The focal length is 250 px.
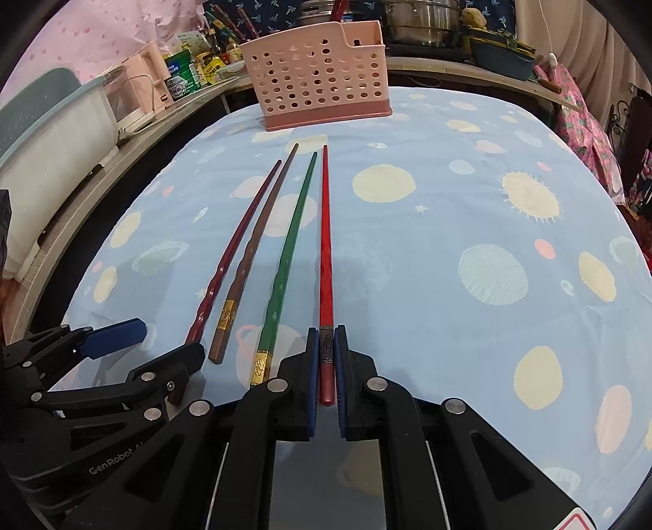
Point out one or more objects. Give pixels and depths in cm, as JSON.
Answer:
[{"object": "bright red chopstick", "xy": [325, 245], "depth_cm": 16.3}]

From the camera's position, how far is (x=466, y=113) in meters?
0.277

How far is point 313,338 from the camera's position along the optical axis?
0.361 ft

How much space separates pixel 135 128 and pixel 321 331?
2.144 feet

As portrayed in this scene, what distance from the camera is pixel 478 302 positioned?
12.3cm

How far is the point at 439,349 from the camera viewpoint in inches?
4.47

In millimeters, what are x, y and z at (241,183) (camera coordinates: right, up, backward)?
(-88, 92, -235)

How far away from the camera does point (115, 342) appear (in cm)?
12.2

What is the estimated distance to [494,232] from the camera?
0.147m

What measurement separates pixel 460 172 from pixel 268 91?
267 mm

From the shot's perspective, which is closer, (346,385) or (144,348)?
(346,385)

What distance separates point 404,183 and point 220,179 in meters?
0.198

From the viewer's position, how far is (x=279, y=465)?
0.305ft

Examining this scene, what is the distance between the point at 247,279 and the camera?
0.161 meters

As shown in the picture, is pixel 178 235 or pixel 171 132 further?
pixel 171 132

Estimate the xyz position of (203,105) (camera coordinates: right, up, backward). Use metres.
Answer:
(-0.291, 0.393, -0.438)

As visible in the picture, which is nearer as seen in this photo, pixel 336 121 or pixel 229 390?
pixel 229 390

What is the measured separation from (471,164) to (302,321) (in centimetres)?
20.6
